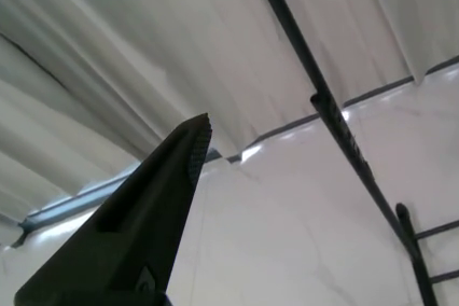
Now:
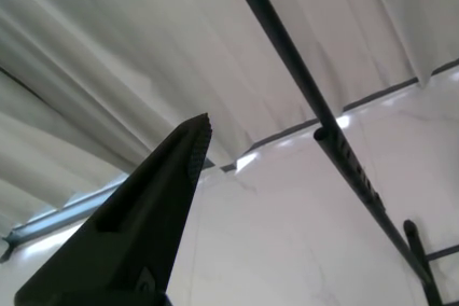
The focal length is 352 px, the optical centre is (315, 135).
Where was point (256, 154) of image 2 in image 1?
[261, 146]
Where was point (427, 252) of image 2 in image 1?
[416, 231]
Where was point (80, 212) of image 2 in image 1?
[92, 200]
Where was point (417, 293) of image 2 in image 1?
[406, 270]
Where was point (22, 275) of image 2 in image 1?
[34, 260]
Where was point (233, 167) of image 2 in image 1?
[238, 158]
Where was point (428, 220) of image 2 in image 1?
[418, 203]
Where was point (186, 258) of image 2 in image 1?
[193, 241]
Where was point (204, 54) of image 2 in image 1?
[215, 49]
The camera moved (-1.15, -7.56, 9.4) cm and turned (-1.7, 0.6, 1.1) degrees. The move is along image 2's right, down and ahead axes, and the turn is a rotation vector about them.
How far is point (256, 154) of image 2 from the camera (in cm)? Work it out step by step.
In image 1: (261, 146)
Lens distortion: small
With the camera's turn undone = (261, 146) rotated by (1.7, -0.6, -1.1) degrees = (257, 137)
Shift in y = 137 - 154 = -17 px
Pixels from centre = 137 - 135 = 2 px
Depth = (focal length · move down - pixels from centre · move ahead) / shift = (352 · (-7.56) - 2 · 9.4) / (-17) = (-2661.12 - 18.8) / (-17) = -2679.92 / (-17) = 157.6 cm
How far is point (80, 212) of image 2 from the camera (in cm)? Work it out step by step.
In image 1: (92, 200)
Lens distortion: small
With the camera's turn undone = (92, 200) rotated by (1.7, -0.6, -1.1) degrees = (89, 194)
Shift in y = 194 - 212 = -18 px
Pixels from centre = 194 - 135 = 59 px
Depth = (focal length · move down - pixels from centre · move ahead) / shift = (352 · (-7.56) - 59 · 9.4) / (-18) = (-2661.12 - 554.6) / (-18) = -3215.72 / (-18) = 178.7 cm
